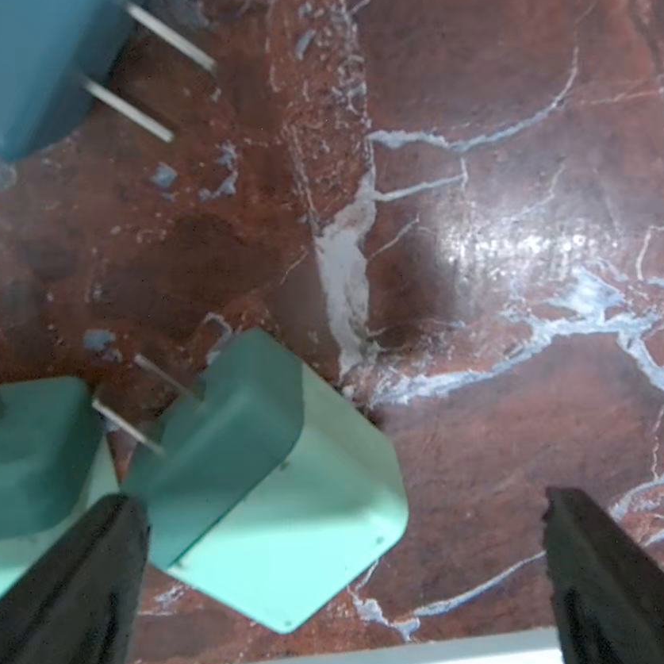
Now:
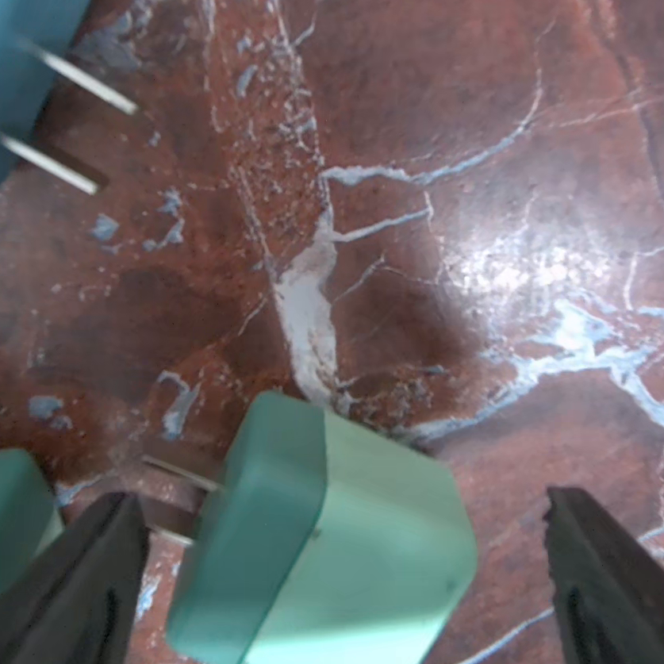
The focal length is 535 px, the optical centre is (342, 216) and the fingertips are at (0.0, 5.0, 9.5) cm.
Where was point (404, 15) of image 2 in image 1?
out of view
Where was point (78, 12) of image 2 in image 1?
out of view
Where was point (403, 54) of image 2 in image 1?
[451, 27]
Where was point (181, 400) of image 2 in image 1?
[223, 340]
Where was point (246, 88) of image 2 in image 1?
[303, 51]
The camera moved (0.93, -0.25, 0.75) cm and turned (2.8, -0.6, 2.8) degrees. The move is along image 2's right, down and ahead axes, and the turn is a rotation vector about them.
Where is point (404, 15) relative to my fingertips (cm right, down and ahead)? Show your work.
Match in image 1: out of view, so can't triangulate
Depth ≈ 9.2 cm
Right of the camera ≈ 1.1 cm
Down from the camera ≈ -3.3 cm
Offset = (right, down, depth) - fingertips = (1.1, -3.3, 9.2) - (0.0, 5.0, 9.5) = (1.1, -8.3, -0.3) cm
Would closing now pinch that exact spot? no
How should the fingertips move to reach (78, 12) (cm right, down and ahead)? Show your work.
Match in image 1: out of view, so can't triangulate
Depth ≈ 8.0 cm
Right of the camera ≈ -4.0 cm
Down from the camera ≈ -2.9 cm
Offset = (right, down, depth) - fingertips = (-4.0, -2.9, 8.0) - (0.0, 5.0, 9.5) = (-4.0, -7.9, -1.5) cm
Would closing now pinch that exact spot? no
